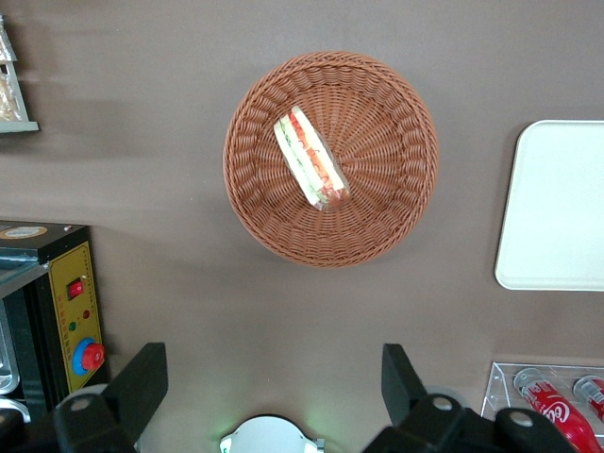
Q: How wide does the basket measure?
A: The physical width of the basket comes out to 28.8 cm.
